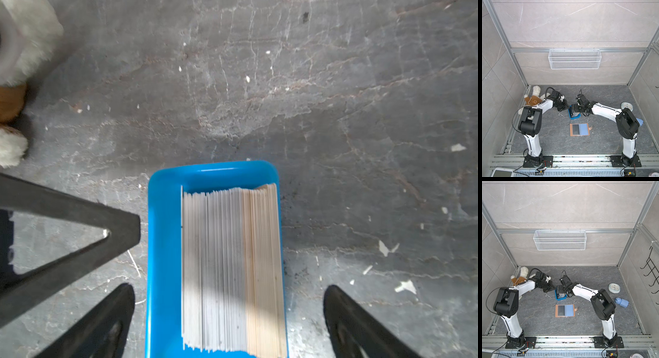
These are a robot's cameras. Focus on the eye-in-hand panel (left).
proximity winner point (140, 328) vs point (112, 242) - Point (112, 242)
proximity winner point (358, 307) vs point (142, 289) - Point (358, 307)
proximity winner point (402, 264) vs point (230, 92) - Point (402, 264)
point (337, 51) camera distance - 0.162 metres
